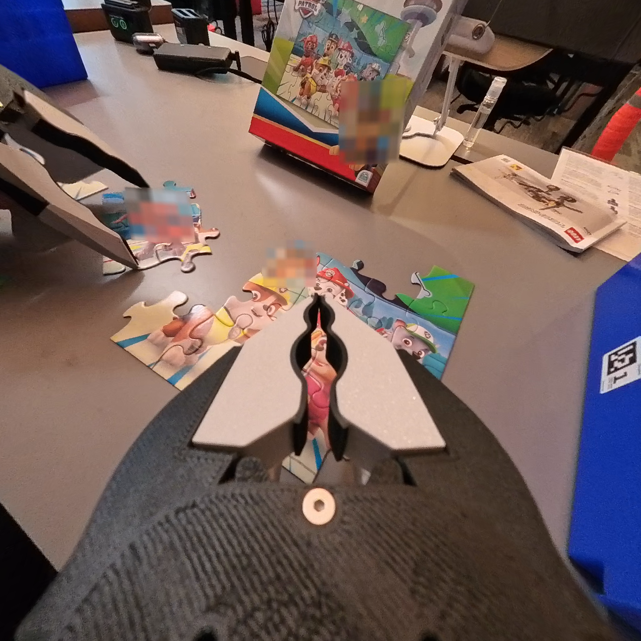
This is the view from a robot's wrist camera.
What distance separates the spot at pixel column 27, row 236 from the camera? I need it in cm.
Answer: ~19.9 centimeters
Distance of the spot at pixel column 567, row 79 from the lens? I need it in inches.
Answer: ~61.9 inches
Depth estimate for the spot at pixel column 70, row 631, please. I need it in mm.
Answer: ~37 millimeters
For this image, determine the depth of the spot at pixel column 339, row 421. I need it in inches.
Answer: ~2.8 inches
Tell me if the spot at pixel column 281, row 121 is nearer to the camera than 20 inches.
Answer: Yep
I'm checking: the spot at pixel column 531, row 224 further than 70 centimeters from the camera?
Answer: Nope
